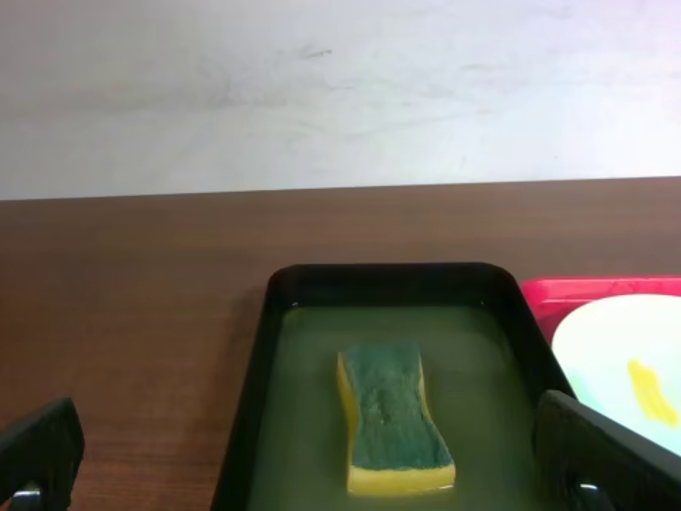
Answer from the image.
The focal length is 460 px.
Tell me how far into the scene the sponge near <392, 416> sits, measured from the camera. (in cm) About 26 cm
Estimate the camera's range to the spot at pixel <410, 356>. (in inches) About 12 in
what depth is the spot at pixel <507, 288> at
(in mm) About 361 mm
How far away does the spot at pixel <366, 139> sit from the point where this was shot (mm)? About 602 mm
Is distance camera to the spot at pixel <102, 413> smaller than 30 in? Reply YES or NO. YES
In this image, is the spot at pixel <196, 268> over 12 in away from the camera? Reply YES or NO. YES
